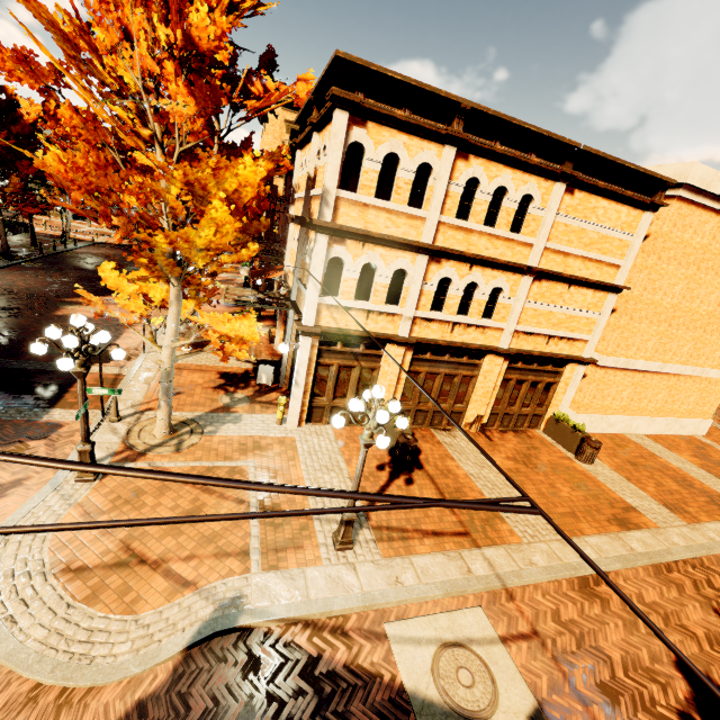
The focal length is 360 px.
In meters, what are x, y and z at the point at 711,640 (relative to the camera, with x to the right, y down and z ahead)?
(7.21, 5.76, 7.39)

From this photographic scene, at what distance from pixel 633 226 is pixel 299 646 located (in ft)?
50.2

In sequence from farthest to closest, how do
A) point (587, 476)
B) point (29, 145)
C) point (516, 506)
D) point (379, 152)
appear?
point (29, 145), point (587, 476), point (379, 152), point (516, 506)

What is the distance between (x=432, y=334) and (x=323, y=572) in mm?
7491

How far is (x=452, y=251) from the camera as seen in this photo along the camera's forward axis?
10.6 meters

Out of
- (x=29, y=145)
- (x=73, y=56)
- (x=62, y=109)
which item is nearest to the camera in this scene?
(x=62, y=109)

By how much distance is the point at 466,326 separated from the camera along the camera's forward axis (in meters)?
11.9

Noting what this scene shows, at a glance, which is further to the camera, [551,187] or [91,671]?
[551,187]

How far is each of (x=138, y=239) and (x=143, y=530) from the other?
5.80 m

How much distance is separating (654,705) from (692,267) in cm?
1461

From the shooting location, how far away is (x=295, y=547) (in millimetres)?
7324

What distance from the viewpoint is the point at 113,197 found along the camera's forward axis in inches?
252

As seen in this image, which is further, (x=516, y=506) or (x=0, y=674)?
(x=0, y=674)

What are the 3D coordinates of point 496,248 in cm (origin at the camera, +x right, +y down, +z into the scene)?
(424, -347, 1116)

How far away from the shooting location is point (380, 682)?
552 centimetres

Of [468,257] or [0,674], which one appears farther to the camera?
[468,257]

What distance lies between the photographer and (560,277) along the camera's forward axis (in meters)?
12.2

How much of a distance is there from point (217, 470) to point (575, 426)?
40.6 feet

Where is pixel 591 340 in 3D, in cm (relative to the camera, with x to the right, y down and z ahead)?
(877, -75, 1366)

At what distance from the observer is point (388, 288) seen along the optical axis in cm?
1084

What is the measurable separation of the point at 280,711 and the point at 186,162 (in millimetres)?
10362

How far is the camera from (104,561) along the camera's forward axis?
6.38 m

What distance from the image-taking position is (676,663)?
6777mm
